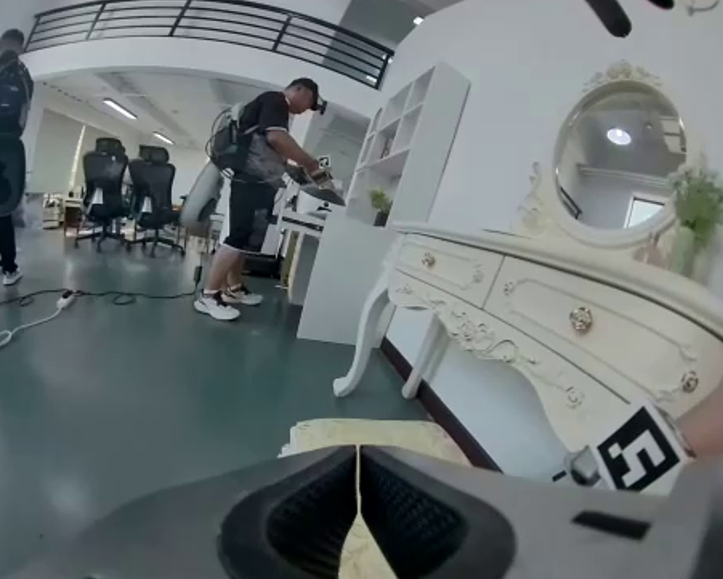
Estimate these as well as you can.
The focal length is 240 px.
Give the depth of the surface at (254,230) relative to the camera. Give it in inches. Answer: It's 54.1 in away.
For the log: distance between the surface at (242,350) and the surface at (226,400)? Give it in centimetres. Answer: 38.0 cm
